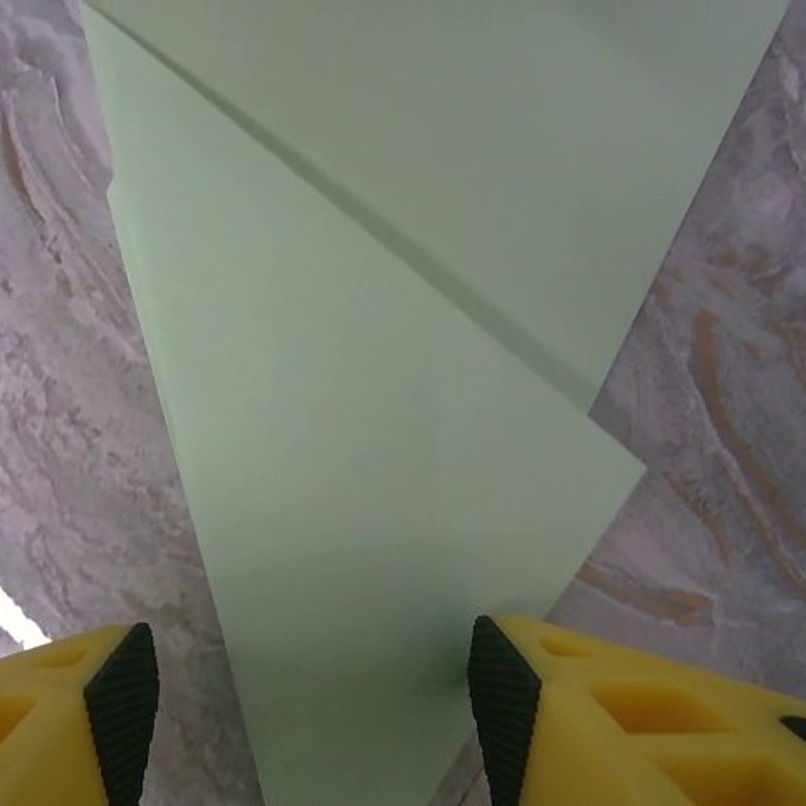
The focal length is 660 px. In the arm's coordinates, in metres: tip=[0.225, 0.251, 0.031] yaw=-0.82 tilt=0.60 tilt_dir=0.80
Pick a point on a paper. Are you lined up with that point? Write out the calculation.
Paper: at (387, 504)
Going straight down, the gripper lands at: (317, 629)
Offset right in the picture ~ 0.012 m
Offset up in the picture ~ 0.020 m
Picture right, in the arm's axes = (cos(yaw), sin(yaw)) = (cos(-0.82), sin(-0.82)) = (0.682, -0.731)
Picture up, in the arm's axes = (-sin(yaw), cos(yaw)) = (0.731, 0.682)
Move = offset right * picture right + offset up * picture up = 0.012 * (0.682, -0.731) + 0.020 * (0.731, 0.682) = (0.023, 0.005) m
Goal = tip + move = (0.225, 0.251) + (0.023, 0.005) = (0.248, 0.256) m
Length of the move = sqrt(0.023**2 + 0.005**2) = 0.024 m
Lined up (within 0.02 m)? 0.024 >= 0.02, so no
